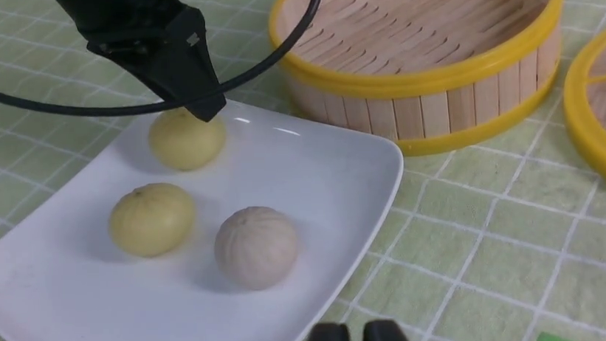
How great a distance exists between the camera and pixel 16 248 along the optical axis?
473 mm

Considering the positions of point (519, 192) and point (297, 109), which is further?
point (297, 109)

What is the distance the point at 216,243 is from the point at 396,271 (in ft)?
0.359

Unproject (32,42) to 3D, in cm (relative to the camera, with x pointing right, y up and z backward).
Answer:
(-28.8, 13.6, -73.4)

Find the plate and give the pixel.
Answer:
(134, 334)

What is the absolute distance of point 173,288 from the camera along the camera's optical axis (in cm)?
42.5

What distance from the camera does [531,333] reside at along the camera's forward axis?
351 mm

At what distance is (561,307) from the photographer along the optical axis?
1.180 feet

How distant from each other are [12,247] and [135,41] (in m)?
0.176

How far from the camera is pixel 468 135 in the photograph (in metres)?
0.466

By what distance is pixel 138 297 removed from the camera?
1.396 ft

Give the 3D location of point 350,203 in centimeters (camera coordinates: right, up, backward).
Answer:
(3.2, -2.2, -44.4)

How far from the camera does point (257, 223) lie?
1.304ft

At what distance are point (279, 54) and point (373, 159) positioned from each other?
0.308 feet

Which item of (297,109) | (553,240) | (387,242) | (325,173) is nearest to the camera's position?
(553,240)

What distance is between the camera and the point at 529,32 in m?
0.448

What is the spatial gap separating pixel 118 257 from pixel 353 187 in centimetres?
16.6

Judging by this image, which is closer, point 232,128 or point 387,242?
point 387,242
